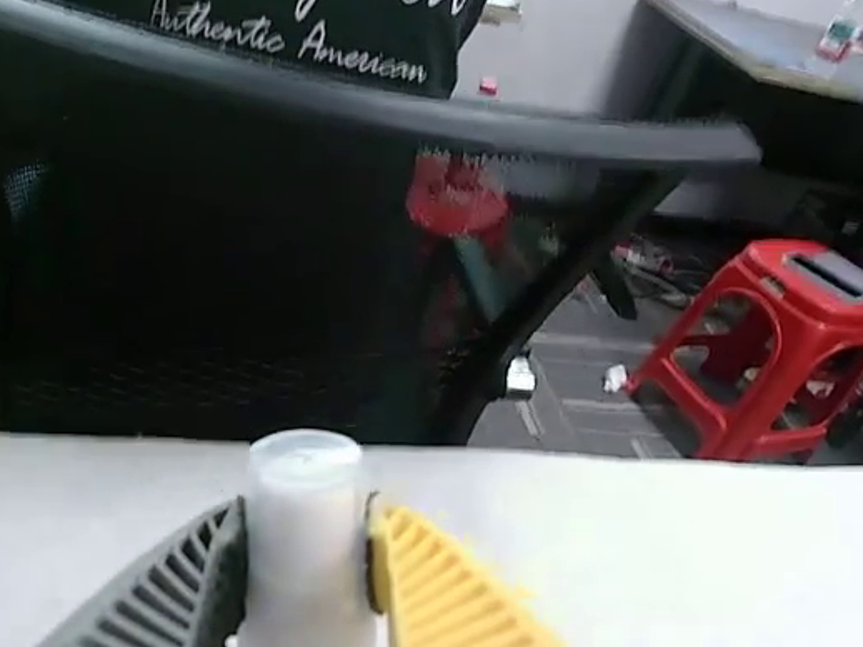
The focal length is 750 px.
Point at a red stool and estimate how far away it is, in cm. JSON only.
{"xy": [780, 361], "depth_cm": 145.8}
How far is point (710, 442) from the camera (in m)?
1.577
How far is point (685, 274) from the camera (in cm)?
222.0
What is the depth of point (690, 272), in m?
2.233
